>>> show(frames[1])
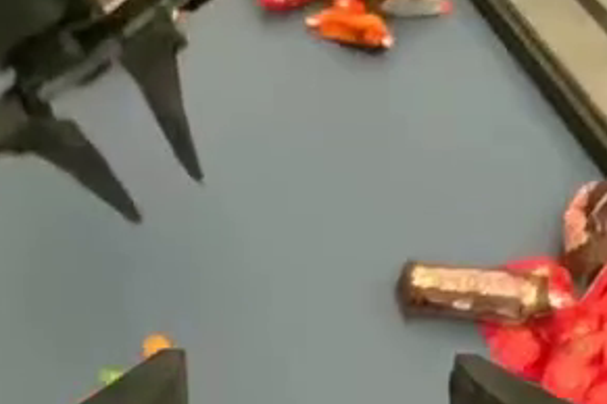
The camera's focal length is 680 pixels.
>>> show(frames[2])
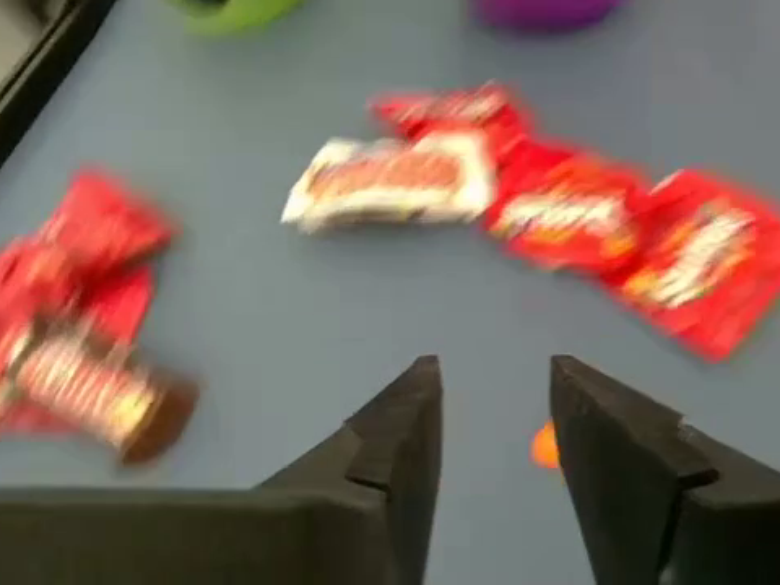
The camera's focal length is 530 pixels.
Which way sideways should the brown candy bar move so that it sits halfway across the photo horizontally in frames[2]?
right
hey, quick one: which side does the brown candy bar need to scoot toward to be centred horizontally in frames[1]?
left
